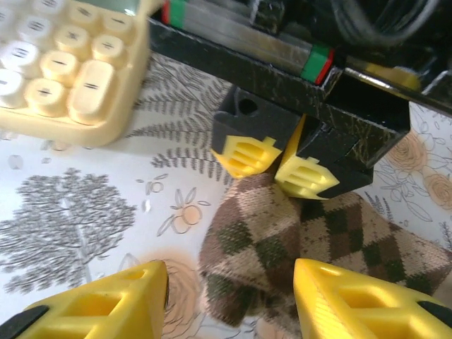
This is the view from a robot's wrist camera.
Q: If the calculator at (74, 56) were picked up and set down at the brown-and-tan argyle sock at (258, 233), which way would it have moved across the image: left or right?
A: right
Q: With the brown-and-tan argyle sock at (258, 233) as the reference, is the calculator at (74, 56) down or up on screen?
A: up
